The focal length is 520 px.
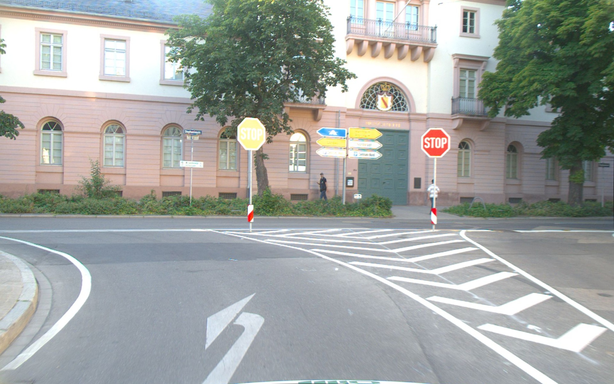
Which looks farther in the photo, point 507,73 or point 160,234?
point 507,73

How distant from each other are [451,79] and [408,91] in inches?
113

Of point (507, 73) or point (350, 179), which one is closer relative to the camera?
point (507, 73)

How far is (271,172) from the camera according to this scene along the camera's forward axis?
2940 centimetres

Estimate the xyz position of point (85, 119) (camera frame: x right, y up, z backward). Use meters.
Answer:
(-11.95, 3.47, -27.21)

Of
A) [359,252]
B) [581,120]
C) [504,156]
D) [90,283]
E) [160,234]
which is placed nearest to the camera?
[90,283]

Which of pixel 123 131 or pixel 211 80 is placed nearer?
pixel 211 80

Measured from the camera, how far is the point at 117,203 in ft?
73.5

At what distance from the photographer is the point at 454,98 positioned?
106ft

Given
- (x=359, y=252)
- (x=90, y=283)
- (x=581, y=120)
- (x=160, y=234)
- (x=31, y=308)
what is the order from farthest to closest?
(x=581, y=120)
(x=160, y=234)
(x=359, y=252)
(x=90, y=283)
(x=31, y=308)

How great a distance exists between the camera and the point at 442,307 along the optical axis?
644cm

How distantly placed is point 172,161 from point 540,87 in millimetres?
19670

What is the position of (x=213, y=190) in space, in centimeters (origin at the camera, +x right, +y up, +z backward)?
(-551, -11, -2898)

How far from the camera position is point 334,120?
1197 inches

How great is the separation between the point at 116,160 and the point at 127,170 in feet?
2.62

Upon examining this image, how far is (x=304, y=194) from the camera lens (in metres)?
30.0

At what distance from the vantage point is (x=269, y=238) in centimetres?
1358

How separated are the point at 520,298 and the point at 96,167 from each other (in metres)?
21.2

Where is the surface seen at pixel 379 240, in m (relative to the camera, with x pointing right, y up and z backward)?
(1.78, -1.29, -13.61)

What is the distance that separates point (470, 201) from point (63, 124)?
2236 centimetres

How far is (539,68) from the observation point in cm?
2616

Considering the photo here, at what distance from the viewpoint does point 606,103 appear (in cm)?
2743

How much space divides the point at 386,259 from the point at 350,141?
15.6 m
